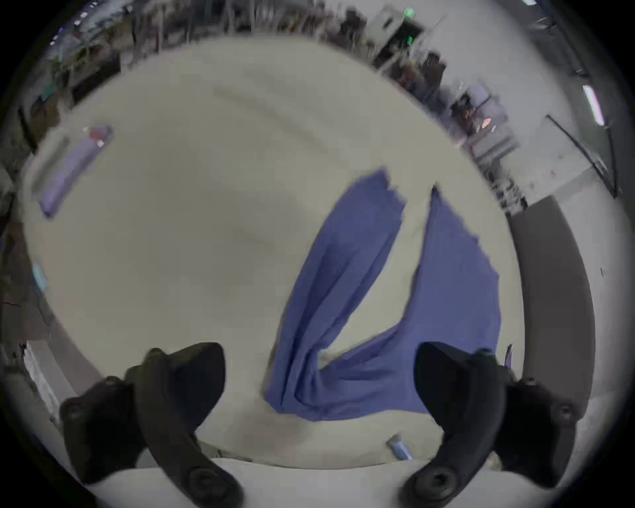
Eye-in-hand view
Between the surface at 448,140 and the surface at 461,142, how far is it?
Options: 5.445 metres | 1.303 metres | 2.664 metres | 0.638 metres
5.445 metres
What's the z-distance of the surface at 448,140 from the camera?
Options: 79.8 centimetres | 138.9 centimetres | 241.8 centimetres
79.8 centimetres
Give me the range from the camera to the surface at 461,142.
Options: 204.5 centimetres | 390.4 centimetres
390.4 centimetres
